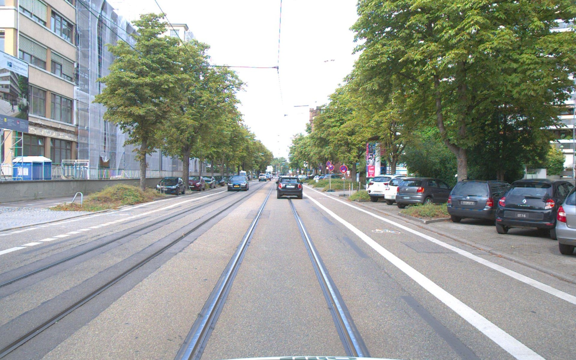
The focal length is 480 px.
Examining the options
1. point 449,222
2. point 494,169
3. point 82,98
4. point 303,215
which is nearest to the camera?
point 449,222

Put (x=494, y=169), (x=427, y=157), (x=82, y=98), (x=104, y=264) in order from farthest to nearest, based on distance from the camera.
(x=82, y=98), (x=427, y=157), (x=494, y=169), (x=104, y=264)

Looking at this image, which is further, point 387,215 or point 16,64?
point 16,64

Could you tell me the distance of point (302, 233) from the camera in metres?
12.9

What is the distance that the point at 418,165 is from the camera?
39839 mm

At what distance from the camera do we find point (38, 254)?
9.22 metres

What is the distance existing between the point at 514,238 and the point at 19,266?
11.3 meters

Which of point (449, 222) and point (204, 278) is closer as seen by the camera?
point (204, 278)

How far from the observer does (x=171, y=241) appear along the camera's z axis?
11.2 metres

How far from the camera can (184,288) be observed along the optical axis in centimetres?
649

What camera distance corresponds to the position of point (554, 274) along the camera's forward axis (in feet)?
26.7

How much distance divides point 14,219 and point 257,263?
13.0m

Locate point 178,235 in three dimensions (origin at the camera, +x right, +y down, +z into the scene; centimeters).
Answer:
(-287, 140, 1215)

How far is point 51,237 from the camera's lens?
1179cm

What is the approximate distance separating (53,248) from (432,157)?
108 feet

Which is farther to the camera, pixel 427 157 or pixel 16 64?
pixel 427 157

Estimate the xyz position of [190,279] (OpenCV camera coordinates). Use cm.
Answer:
(-148, 141, 701)

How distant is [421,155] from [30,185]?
91.8 feet

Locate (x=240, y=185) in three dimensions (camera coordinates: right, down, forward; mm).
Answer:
(-5024, 783, 46820)

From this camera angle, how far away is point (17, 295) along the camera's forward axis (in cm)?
612

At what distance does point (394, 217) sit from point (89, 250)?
478 inches

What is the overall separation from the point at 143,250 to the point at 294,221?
23.5 ft

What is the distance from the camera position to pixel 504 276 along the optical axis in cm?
774
